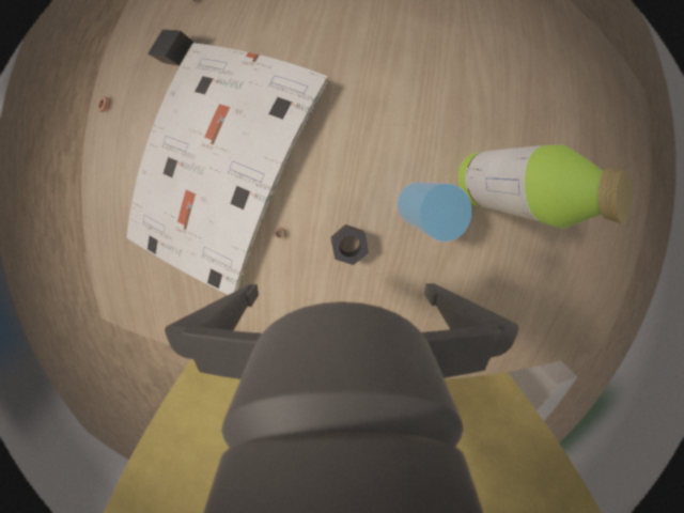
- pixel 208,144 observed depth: 7.2 inches.
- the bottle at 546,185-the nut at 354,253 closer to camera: The bottle.
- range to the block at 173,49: 5.4 inches.
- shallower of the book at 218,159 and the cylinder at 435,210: The cylinder.
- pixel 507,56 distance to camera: 6.6 inches.
